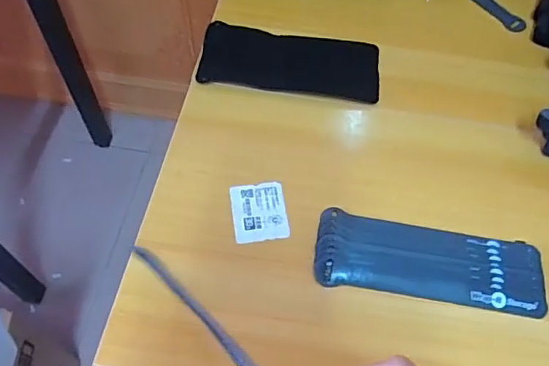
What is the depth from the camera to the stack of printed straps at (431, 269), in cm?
44.2
